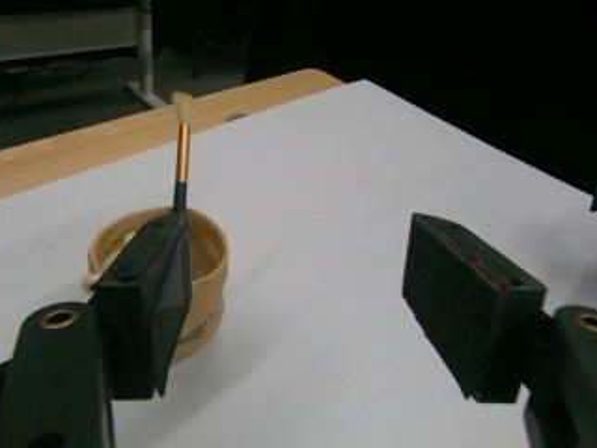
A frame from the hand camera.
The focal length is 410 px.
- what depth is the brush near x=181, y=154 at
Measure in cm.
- 24.0 cm
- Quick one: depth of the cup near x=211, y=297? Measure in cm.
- 23.3 cm
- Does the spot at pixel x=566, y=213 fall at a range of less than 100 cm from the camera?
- yes
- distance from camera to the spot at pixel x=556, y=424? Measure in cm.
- 6.5 cm
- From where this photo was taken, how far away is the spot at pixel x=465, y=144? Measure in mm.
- 570 mm
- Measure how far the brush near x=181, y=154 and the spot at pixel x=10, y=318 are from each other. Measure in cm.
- 16.0 cm
